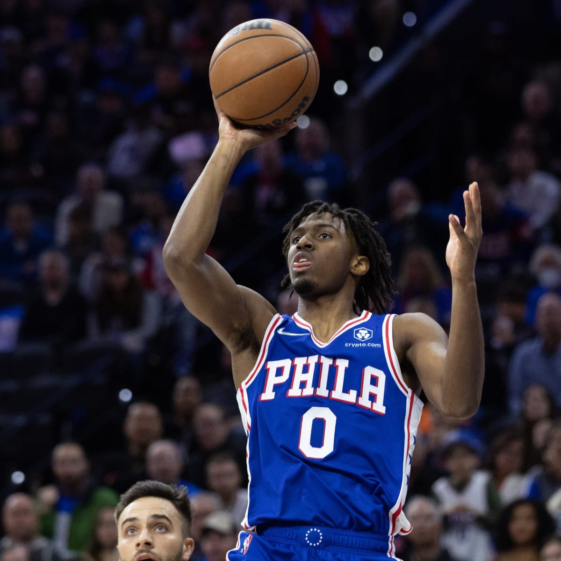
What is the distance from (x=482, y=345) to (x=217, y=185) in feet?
4.23

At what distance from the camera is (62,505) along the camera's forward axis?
16.2m

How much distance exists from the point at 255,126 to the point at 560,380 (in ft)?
29.0

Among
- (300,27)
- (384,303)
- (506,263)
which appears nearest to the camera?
(384,303)

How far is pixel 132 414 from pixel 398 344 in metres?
9.47

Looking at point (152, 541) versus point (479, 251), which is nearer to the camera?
point (152, 541)

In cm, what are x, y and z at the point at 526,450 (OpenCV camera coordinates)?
(172, 119, 1504)

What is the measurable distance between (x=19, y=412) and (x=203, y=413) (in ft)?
13.5

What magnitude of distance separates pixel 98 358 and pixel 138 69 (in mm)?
8652

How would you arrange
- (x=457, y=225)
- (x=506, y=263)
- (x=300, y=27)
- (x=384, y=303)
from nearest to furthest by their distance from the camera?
1. (x=457, y=225)
2. (x=384, y=303)
3. (x=506, y=263)
4. (x=300, y=27)

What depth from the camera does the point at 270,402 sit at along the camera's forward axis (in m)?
7.62

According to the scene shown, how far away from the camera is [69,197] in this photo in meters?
24.4

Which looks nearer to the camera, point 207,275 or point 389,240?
point 207,275

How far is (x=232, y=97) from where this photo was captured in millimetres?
8211

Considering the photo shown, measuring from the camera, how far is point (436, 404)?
23.9ft

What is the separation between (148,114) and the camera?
2497cm

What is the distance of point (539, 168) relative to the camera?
21094mm

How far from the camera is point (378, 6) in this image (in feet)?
82.7

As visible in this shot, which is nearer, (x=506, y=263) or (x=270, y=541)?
(x=270, y=541)

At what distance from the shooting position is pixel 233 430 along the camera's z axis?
17.1 m

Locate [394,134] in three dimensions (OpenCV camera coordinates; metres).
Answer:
(1.26, -1.62, 23.91)

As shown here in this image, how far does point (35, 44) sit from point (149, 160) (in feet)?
13.9

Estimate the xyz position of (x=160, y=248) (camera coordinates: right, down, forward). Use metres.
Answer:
(-1.19, -0.31, 21.23)
